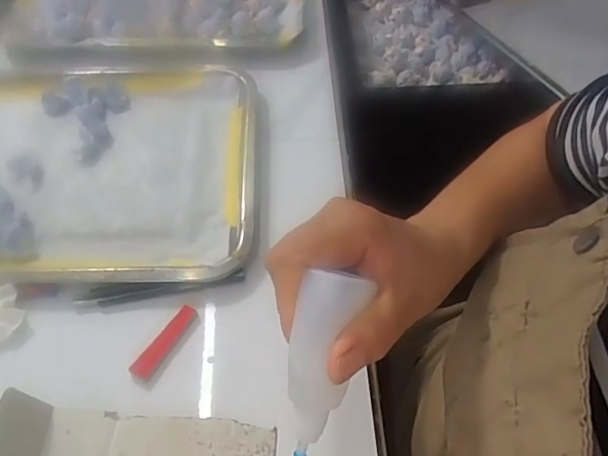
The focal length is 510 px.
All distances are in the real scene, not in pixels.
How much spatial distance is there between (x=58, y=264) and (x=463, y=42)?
0.594 meters

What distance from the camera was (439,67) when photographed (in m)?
0.685

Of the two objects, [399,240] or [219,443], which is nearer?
[399,240]

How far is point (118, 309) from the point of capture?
393mm

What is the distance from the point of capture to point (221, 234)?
17.09 inches

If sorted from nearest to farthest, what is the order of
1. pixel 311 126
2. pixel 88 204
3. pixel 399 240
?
pixel 399 240, pixel 88 204, pixel 311 126

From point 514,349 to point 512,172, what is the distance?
15.4cm

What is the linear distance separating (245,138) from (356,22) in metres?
0.340

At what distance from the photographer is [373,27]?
73.9 cm

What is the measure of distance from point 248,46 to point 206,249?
260 millimetres

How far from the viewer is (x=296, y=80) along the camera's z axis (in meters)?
0.563

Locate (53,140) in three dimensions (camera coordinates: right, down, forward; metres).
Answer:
(-0.249, -0.087, 0.488)

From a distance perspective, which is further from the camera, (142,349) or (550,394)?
(142,349)

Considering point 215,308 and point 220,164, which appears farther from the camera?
point 220,164

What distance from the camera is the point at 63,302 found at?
15.39 inches

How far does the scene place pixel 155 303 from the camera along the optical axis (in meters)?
0.396

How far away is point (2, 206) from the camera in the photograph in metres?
0.434

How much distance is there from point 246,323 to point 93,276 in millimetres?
128

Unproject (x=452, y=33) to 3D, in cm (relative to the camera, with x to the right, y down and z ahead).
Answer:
(20.7, -27.3, 72.4)

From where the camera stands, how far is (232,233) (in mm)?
432

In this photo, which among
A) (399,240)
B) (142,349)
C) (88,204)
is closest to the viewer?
(399,240)

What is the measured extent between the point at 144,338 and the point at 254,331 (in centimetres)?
8.7

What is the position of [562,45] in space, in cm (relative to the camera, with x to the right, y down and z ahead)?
(39.1, -27.9, 79.7)
